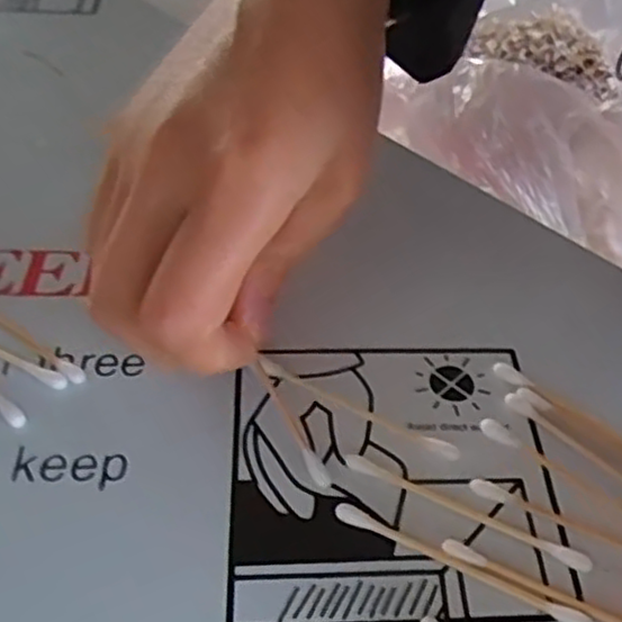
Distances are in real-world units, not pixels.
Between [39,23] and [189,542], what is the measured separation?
30.7cm

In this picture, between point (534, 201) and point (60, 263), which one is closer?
point (60, 263)

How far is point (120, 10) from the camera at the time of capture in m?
0.400

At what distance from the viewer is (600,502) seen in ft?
0.669

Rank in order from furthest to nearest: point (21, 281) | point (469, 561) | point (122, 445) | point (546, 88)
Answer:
point (546, 88) > point (21, 281) > point (122, 445) > point (469, 561)

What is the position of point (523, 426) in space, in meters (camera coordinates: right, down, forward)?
(0.065, 0.036, 0.225)

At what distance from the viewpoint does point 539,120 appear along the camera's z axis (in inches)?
24.36

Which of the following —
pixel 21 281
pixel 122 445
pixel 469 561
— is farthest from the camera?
pixel 21 281

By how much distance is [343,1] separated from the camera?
0.712 ft

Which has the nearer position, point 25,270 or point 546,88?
point 25,270

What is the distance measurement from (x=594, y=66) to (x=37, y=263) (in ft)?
2.746

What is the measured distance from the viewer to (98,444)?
0.730 feet

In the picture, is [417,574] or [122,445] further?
[122,445]

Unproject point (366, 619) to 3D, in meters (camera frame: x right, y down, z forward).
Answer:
(0.014, 0.078, 0.188)

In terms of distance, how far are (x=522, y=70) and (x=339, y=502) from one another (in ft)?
1.653

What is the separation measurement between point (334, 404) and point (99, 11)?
277 millimetres

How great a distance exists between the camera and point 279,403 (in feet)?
0.762

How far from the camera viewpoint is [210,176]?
189mm

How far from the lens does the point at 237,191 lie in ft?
0.621

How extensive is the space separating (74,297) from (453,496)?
14.4 centimetres

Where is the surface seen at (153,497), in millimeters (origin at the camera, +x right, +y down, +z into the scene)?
(-43, 52, 212)

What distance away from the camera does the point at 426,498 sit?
0.210 metres

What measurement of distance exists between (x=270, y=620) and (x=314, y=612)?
0.011 metres
